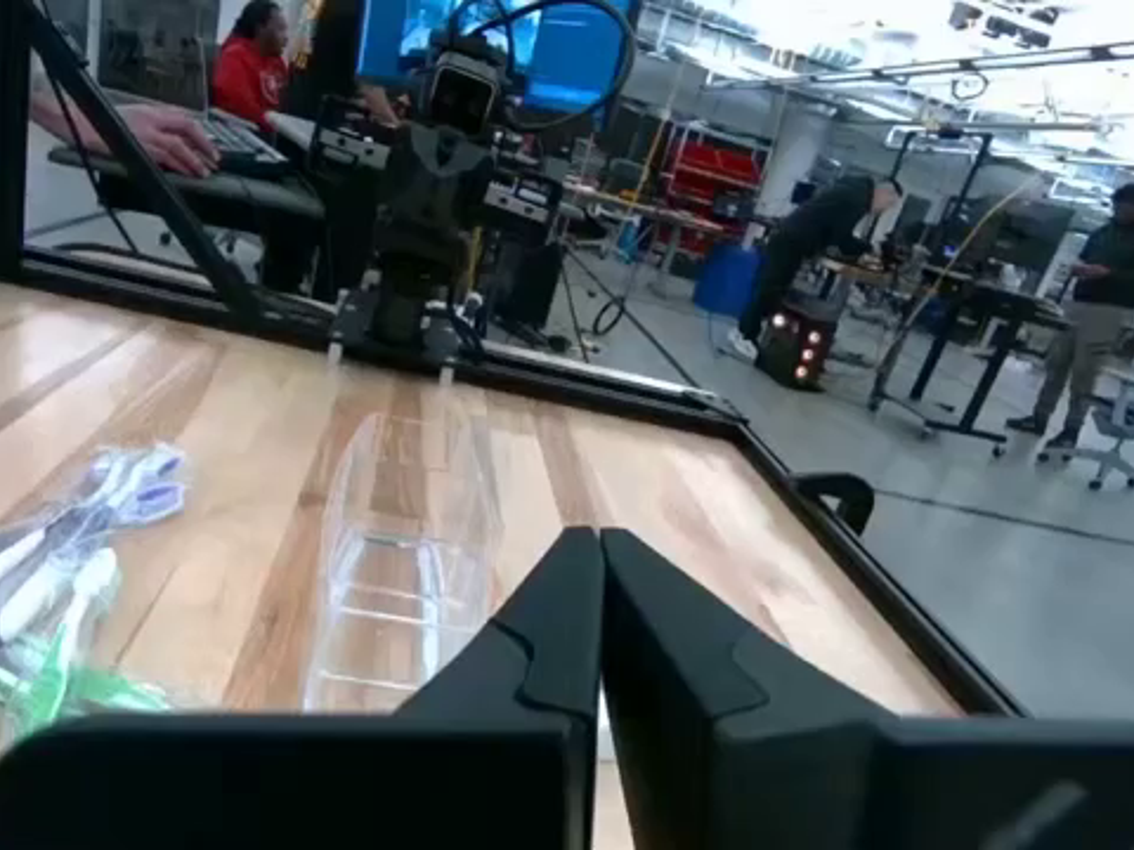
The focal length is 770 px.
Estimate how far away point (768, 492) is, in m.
0.701
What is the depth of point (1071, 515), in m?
4.009
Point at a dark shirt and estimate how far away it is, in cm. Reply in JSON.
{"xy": [1125, 246], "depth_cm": 448.8}
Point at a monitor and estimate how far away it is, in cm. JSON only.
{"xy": [563, 36], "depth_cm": 110.6}
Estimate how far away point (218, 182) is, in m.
1.051
